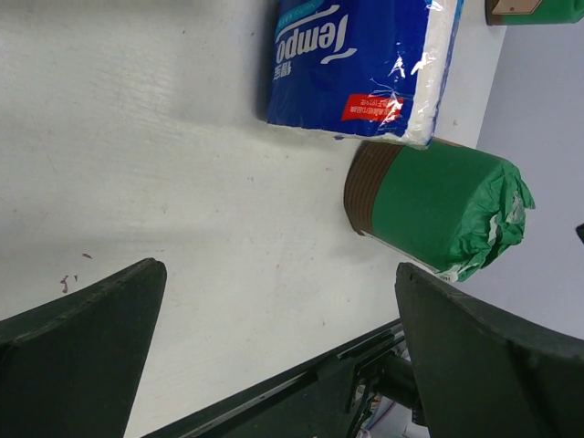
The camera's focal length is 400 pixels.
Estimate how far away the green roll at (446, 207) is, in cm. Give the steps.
Real size: about 16.4 cm
Edge pixels: (351, 171), (522, 237)
Apparent size = sqrt((522 - 351)^2 + (237 - 171)^2) = 183 px
Distance from the camera = focal length * real size / apparent size = 400 * 16.4 / 183 = 35.8 cm
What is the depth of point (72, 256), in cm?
18.7
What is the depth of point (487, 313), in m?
0.09
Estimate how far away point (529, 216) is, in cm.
74.3
